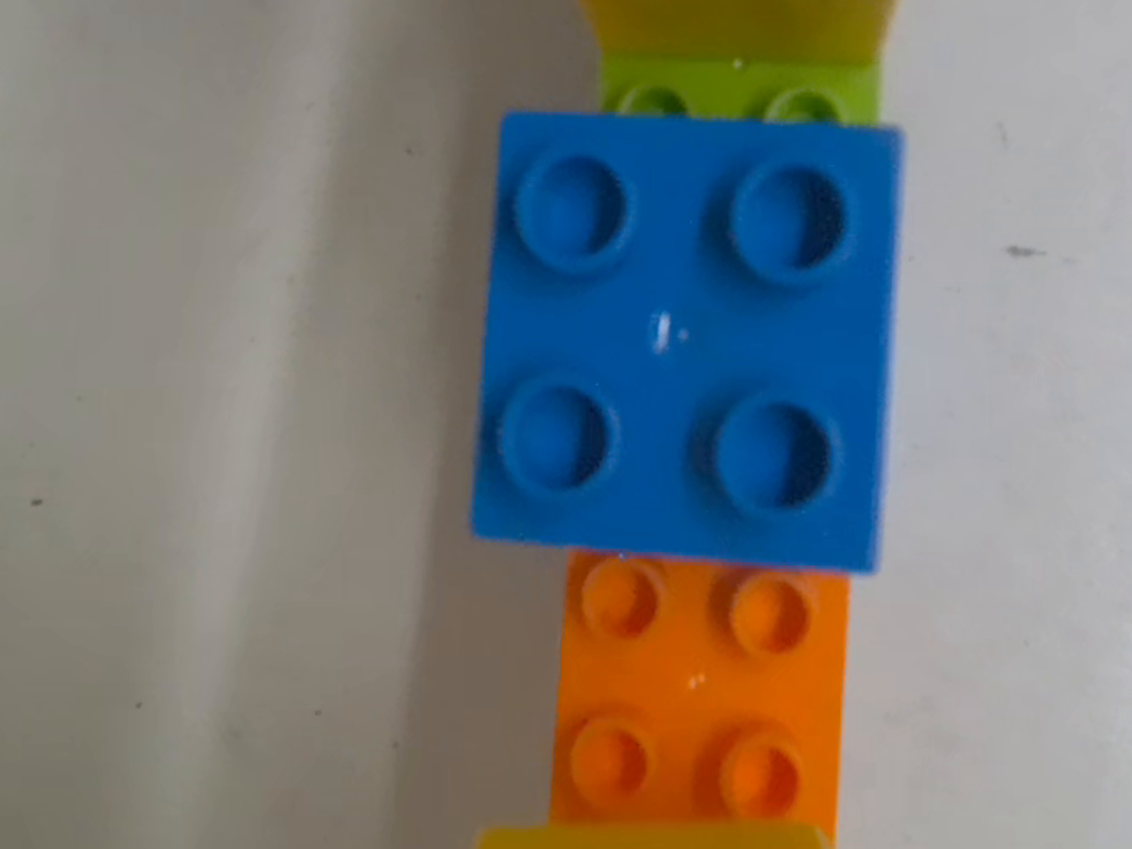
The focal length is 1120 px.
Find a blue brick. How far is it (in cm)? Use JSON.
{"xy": [689, 316], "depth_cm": 10.1}
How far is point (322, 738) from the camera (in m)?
0.184
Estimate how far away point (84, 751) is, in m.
0.190
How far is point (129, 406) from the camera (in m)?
0.193
